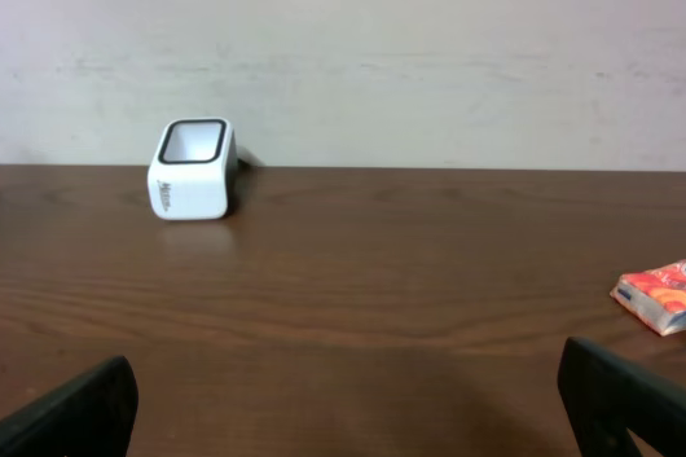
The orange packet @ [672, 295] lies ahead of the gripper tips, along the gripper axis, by twenty centimetres.
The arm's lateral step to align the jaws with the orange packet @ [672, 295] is twenty-six centimetres right.
